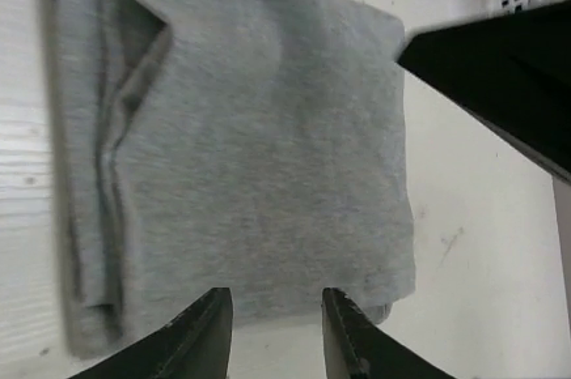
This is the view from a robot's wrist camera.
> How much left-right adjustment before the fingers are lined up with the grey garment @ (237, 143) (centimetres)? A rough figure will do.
2 cm to the left, more or less.
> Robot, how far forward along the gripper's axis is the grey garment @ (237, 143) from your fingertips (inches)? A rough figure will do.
The grey garment @ (237, 143) is 4 in ahead.
